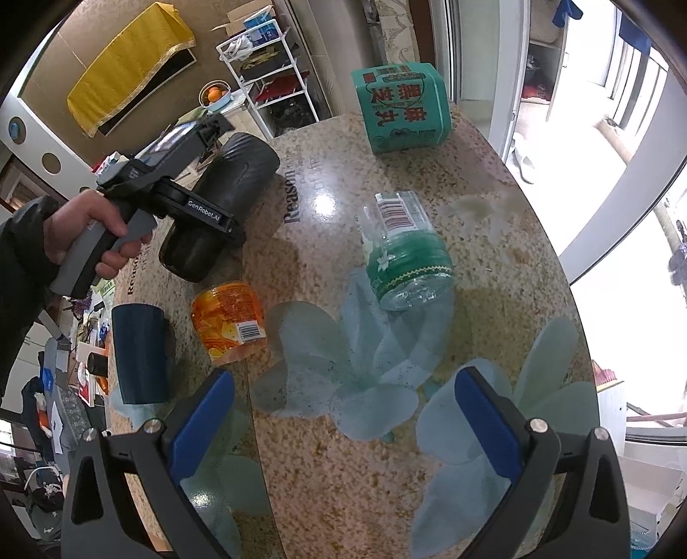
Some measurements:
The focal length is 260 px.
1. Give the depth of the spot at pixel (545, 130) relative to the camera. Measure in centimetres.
107.0 centimetres
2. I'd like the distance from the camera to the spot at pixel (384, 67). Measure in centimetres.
20.4 centimetres
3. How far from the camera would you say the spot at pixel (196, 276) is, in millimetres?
250 millimetres
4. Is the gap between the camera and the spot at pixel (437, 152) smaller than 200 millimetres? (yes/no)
no
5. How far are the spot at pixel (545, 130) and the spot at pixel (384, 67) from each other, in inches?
66.7 inches
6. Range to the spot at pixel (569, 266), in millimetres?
516 millimetres
